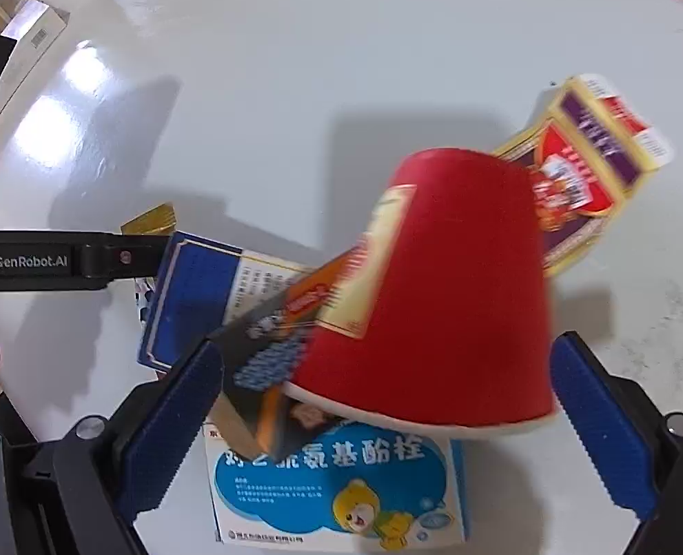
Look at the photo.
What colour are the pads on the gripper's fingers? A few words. Dark blue
Give me the range from the camera to the blue-and-white medicine box at pixel (x=342, y=491). (in cm) Number only. 15.2
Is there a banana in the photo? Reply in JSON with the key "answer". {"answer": "no"}
Report the depth value at the dark grey box at pixel (x=259, y=353). (in cm) Number only. 14.8
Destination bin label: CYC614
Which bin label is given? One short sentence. The destination bin label is CYC614.
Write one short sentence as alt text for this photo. A robot gripper hovers around an upturned red paper cup among several printed boxes on a pale surface.
Find the distance between the yellow-purple carton at pixel (x=597, y=153) and the camera. (in cm) Number only. 14.7
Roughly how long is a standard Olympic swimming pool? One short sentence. An Olympic swimming pool is 50 metres long.
What's the distance from my viewpoint to the upside-down red paper cup at pixel (x=445, y=291) in cm? Number only. 12.1
